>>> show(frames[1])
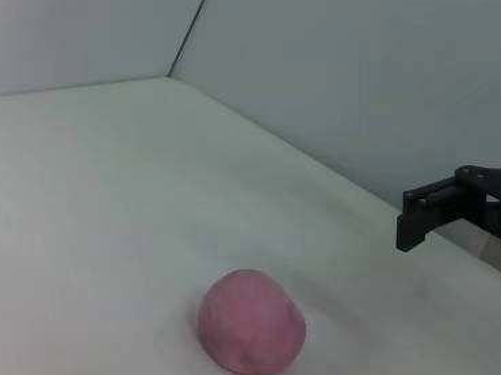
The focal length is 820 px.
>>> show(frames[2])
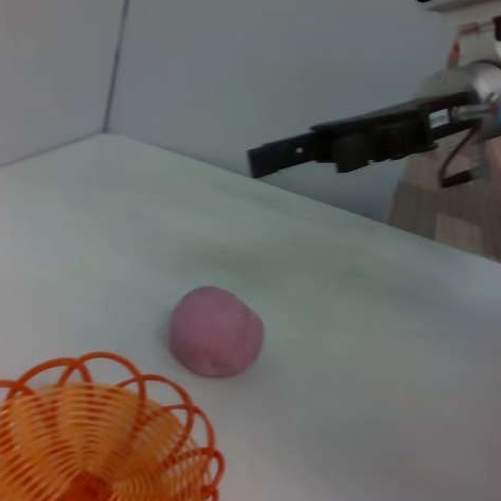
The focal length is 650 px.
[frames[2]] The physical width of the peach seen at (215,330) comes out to 6.2 centimetres.
